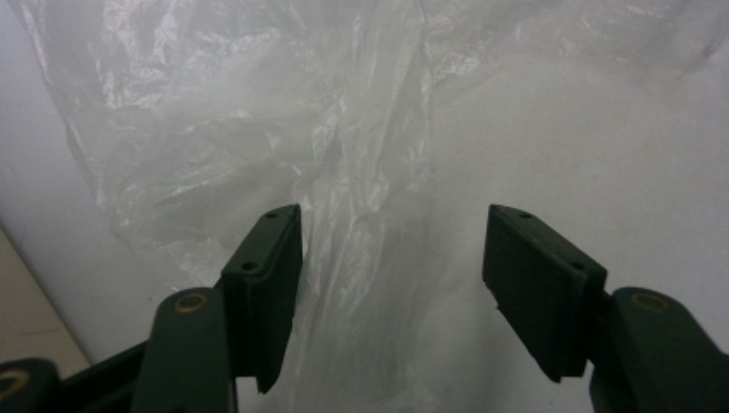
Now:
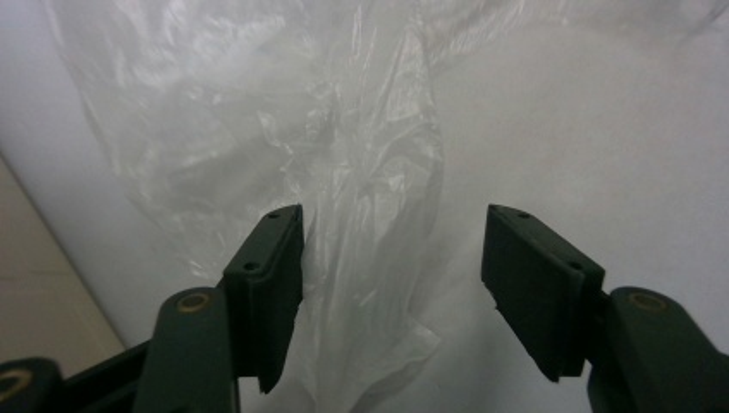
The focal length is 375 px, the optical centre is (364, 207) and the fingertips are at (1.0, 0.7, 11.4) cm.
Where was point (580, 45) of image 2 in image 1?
[577, 75]
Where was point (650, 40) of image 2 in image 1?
[645, 74]
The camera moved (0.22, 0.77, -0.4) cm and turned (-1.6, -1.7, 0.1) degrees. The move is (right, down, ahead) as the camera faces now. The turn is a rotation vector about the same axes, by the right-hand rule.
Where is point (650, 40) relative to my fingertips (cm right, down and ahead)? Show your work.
In image 1: (645, 74)
Lens distortion: small
With the camera's turn undone = (645, 74) rotated by (1.6, 1.7, -0.1) degrees = (666, 58)
Parallax in y = 58 - 40 = 18 px
Pixels from centre = 58 - 207 = -149 px
Depth = (focal length * move down - pixels from centre * move ahead) / parallax = (375 * 0.77 - (-149) * (-0.4)) / 18 = (288.75 - 59.6) / 18 = 229.15 / 18 = 12.7 cm
Right of the camera = (x - centre x) * depth / focal length = (650 - 364) * 12.7 / 375 = 9.7 cm
Down from the camera = (y - centre y) * depth / focal length = (40 - 207) * 12.7 / 375 = -5.7 cm
Offset = (right, down, depth) - fingertips = (9.7, -5.7, 12.7) - (1.0, 0.7, 11.4) = (8.7, -6.4, 1.3) cm
Between the fingers? no
